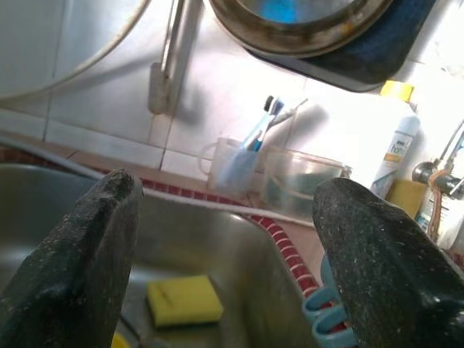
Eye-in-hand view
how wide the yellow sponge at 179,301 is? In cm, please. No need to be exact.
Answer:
6 cm
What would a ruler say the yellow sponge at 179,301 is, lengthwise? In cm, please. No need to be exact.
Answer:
9 cm
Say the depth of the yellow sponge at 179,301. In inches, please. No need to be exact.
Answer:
18 in
